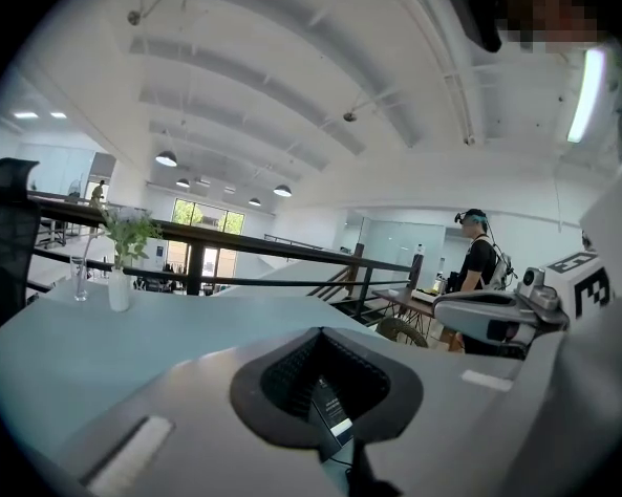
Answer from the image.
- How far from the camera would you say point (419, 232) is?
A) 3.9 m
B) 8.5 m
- A
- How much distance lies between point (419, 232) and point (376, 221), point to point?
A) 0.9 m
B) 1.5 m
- B
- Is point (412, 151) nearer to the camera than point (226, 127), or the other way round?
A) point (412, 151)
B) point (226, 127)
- A
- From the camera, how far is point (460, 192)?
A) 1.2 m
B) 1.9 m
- B
